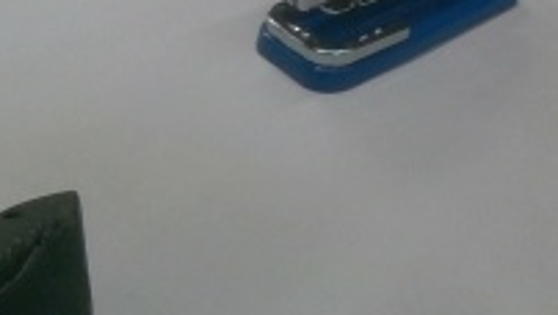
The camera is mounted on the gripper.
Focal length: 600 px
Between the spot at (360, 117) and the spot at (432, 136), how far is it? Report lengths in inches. 1.1 in.
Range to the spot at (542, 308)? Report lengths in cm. 17.1 cm.
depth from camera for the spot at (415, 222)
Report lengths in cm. 19.7 cm.
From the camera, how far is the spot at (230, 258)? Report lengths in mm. 188 mm.
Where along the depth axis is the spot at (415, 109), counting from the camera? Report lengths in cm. 24.3 cm.
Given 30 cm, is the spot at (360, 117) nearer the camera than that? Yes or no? Yes.
